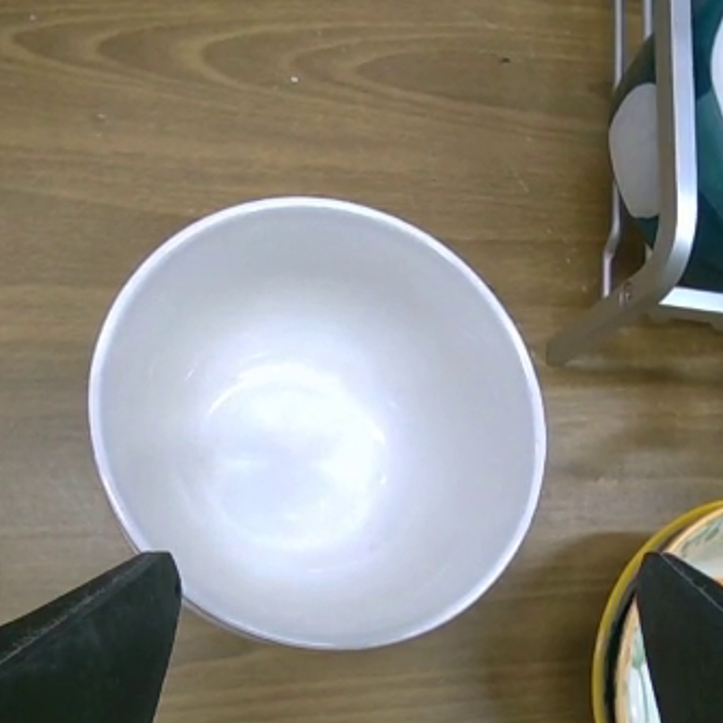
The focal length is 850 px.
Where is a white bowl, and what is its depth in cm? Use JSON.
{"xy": [311, 419], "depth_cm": 26.4}
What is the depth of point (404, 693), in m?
0.290
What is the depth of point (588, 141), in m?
0.339
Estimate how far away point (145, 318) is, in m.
0.205
